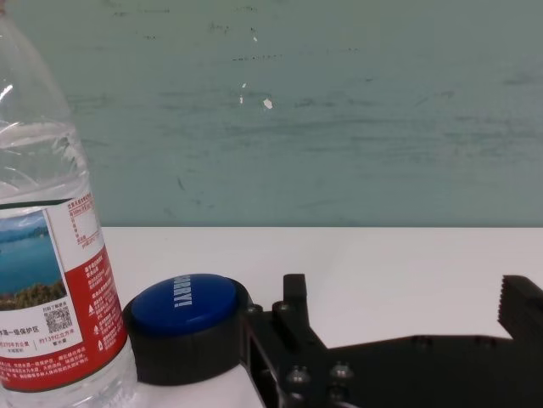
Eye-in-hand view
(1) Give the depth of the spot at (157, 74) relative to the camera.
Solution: 504 millimeters, roughly.
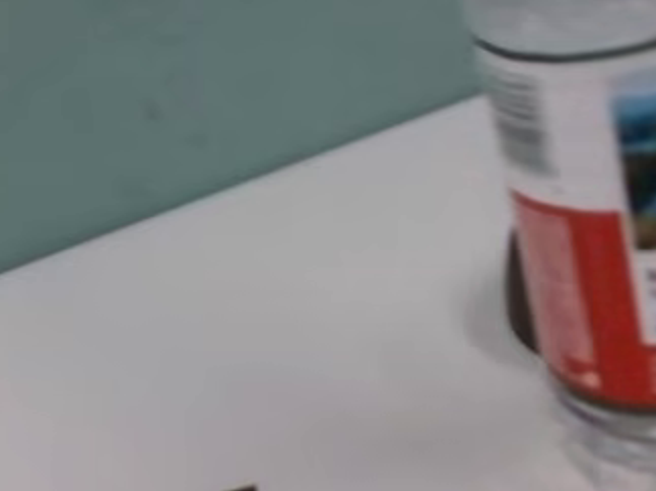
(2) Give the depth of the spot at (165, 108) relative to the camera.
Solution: 542 millimeters, roughly.
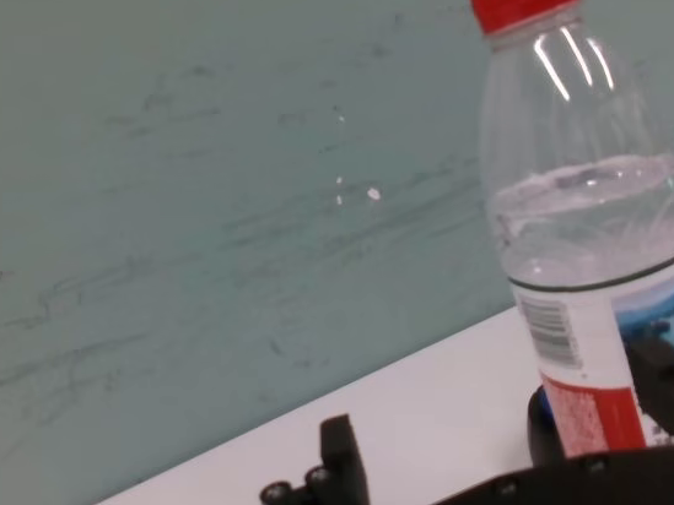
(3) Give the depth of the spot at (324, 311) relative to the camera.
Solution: 526 millimeters, roughly.
